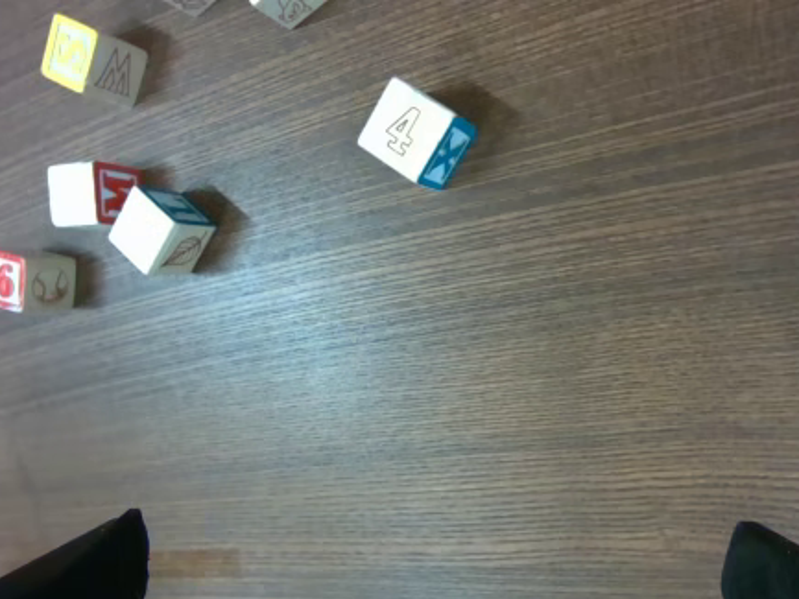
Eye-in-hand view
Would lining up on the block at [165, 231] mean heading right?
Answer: No
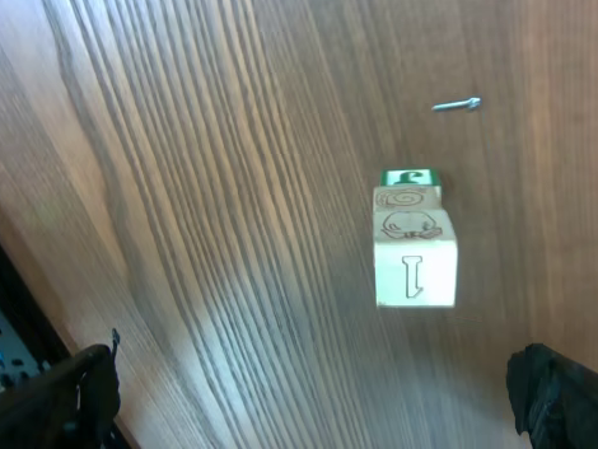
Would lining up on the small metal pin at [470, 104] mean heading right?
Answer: Yes
